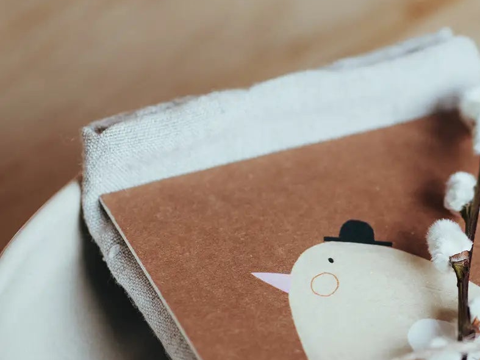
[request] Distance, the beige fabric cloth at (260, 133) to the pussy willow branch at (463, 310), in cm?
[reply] 8.2 cm
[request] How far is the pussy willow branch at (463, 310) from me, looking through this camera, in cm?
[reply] 40.2 cm
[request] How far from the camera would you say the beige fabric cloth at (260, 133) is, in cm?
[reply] 44.2 cm
